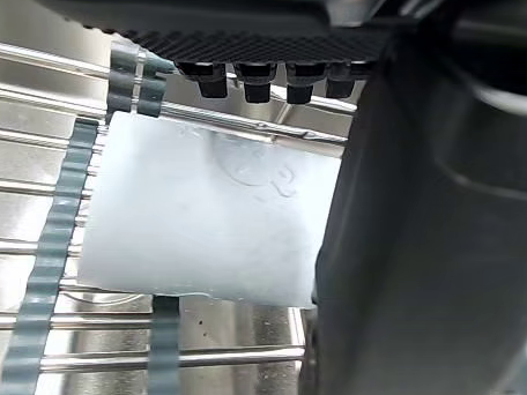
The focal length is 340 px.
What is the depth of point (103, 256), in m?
0.14
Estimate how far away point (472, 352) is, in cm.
5.8
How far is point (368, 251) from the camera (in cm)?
6.0
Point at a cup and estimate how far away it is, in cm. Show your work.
Pixel: (203, 221)
Endpoints: (190, 295), (222, 132)
Size in pixels = √((222 - 190)² + (295 - 132)²) = 166 px
True size ≈ 7.7 cm
Depth = focal length × true size / size in pixels = 340 × 7.7 / 166 = 15.8 cm
